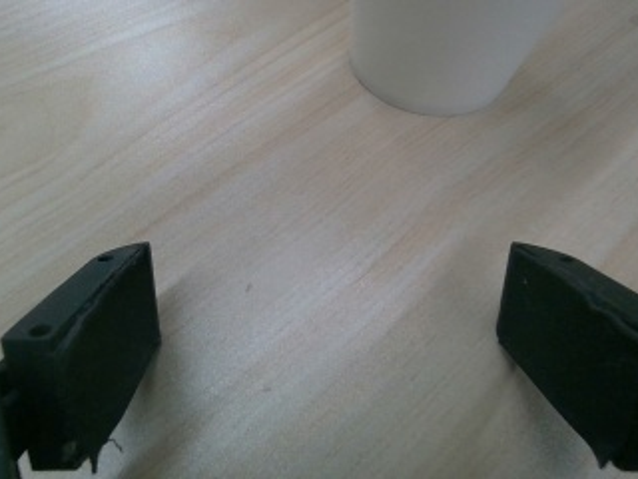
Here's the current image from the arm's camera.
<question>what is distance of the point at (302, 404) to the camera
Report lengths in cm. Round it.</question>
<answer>Estimated at 9 centimetres.</answer>
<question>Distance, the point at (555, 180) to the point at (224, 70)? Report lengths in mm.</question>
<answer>It comes to 109 millimetres.</answer>
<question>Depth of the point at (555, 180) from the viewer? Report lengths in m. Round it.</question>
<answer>That's 0.13 metres.</answer>
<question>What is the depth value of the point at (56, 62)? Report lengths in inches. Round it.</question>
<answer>Roughly 6 inches from the viewpoint.</answer>
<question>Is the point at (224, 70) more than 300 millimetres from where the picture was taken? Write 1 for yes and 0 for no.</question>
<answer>0</answer>
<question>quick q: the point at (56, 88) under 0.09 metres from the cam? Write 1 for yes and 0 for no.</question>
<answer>0</answer>
